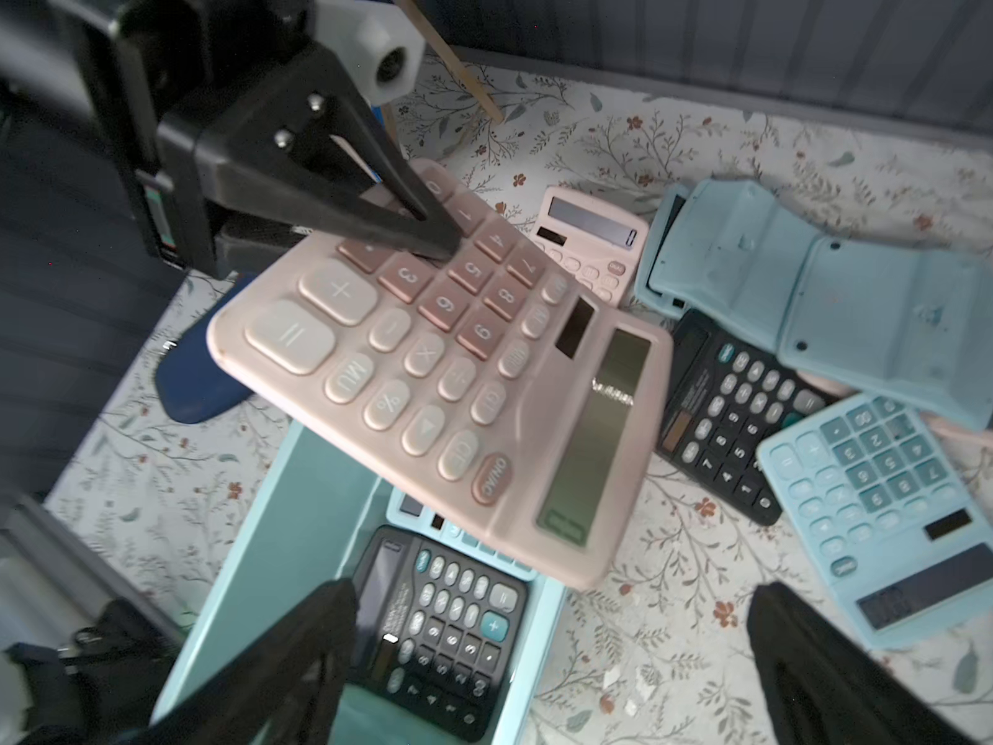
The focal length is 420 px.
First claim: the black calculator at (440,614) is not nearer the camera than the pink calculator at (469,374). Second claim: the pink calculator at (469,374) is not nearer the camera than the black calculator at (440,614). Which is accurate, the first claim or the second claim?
The first claim.
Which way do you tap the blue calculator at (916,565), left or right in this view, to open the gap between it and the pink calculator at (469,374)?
Right.
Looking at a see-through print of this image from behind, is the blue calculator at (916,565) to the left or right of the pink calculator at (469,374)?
Left.
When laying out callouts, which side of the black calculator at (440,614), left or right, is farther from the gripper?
Left.
